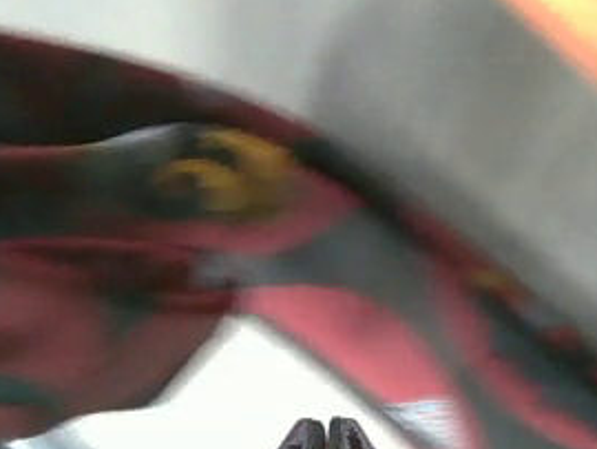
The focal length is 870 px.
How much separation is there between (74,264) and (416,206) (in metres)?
0.07

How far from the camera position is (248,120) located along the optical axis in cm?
15.2

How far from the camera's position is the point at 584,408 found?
0.474ft

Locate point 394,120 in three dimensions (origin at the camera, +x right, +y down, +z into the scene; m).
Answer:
(0.018, -0.019, 0.160)

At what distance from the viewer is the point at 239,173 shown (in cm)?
14.6

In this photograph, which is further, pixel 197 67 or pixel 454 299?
pixel 197 67

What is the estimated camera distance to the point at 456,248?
0.16 m

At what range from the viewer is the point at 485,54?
14.3 cm

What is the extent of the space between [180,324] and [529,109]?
6.6cm

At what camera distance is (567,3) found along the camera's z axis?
81mm

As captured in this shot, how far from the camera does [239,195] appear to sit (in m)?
0.15

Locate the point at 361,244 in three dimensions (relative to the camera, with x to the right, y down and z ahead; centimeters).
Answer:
(1.1, 0.4, 15.5)

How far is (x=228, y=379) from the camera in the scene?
0.727ft

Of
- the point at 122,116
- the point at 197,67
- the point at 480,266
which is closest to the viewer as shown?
the point at 122,116

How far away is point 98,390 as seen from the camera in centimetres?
12.8

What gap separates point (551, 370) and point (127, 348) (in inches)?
2.85

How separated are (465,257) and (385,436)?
52 mm

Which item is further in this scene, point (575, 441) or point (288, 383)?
point (288, 383)

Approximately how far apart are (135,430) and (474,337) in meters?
0.14

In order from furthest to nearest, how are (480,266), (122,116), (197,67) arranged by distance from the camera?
(197,67) > (480,266) > (122,116)

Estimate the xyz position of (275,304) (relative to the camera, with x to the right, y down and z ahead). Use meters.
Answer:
(-0.004, 0.014, 0.155)

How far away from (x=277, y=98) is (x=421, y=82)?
35mm

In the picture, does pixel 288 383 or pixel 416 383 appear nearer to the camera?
pixel 416 383
